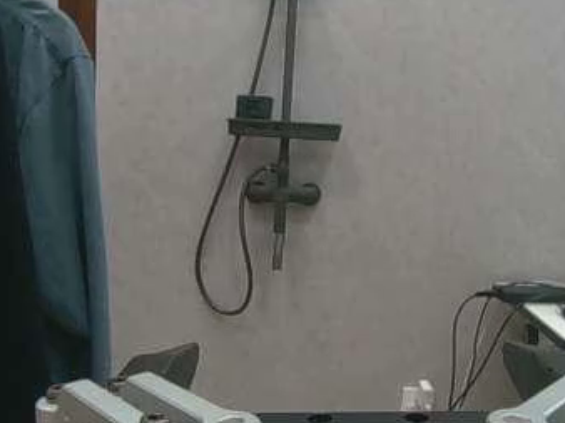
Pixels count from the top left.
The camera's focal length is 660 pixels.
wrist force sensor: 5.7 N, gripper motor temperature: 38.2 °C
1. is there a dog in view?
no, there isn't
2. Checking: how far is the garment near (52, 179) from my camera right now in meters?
0.59 m
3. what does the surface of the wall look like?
faintly mottled, greyish
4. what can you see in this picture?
there's a dark shower fixture with a hose and shelf on a wall, a hanging blue garment, some black cables, and parts of a gripper.
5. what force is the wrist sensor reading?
the wrist force sensor reads 5.7 N.
